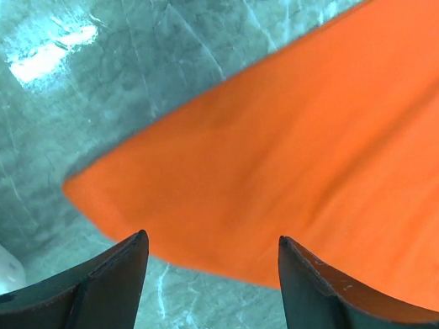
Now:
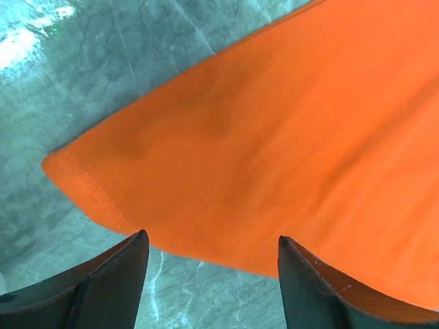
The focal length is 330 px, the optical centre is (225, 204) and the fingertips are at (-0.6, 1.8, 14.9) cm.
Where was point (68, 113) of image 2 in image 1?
[87, 118]
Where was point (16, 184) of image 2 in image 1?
[39, 183]
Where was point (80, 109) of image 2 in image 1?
[98, 116]
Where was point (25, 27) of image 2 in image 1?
[54, 43]
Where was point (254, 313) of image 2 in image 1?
[257, 314]
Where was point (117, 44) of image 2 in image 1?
[132, 58]
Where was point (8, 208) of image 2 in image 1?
[31, 204]
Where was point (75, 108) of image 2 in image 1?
[94, 114]
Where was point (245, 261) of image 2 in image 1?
[247, 273]
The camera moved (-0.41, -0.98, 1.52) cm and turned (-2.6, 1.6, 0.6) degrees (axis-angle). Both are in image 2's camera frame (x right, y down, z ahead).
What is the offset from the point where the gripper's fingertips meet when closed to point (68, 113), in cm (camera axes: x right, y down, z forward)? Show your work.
In image 1: (87, 118)
Lens distortion: small, but the shift is too small to rely on once the turn is undone
Estimated depth ≈ 16.7 cm
Right of the camera = (x - centre x) · depth / focal length = (68 - 225) · 16.7 / 330 = -7.9 cm
Down from the camera = (y - centre y) · depth / focal length = (113 - 204) · 16.7 / 330 = -4.6 cm
Offset = (right, down, depth) - fingertips = (-7.9, -4.6, 16.7) - (-0.6, 1.8, 14.9) = (-7.3, -6.4, 1.8) cm
Between the fingers? no
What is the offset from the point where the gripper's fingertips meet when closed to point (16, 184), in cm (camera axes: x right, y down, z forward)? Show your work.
In image 1: (39, 183)
Lens distortion: small
With the camera's turn undone = (39, 183) rotated by (2.6, -1.6, -0.6) degrees = (26, 169)
Parallax in y = 169 - 184 = -15 px
Pixels from centre = 169 - 204 = -35 px
Depth = (focal length · move down - pixels from centre · move ahead) / parallax = (330 · (-0.98) - (-35) · 1.52) / (-15) = (-323.4 - (-53.2)) / (-15) = -270.2 / (-15) = 18.0 cm
Right of the camera = (x - centre x) · depth / focal length = (16 - 225) · 18.0 / 330 = -11.4 cm
Down from the camera = (y - centre y) · depth / focal length = (184 - 204) · 18.0 / 330 = -1.1 cm
Offset = (right, down, depth) - fingertips = (-11.4, -1.1, 18.0) - (-0.6, 1.8, 14.9) = (-10.8, -2.9, 3.1) cm
Between the fingers? no
